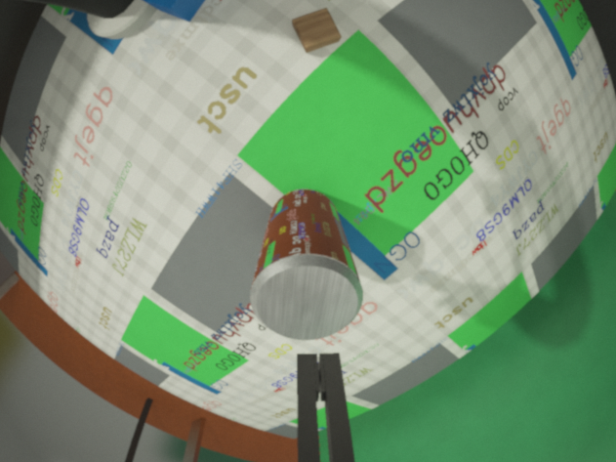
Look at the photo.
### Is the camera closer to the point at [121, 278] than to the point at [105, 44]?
No

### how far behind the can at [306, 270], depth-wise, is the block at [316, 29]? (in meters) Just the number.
0.028

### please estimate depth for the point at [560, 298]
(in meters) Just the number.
0.338

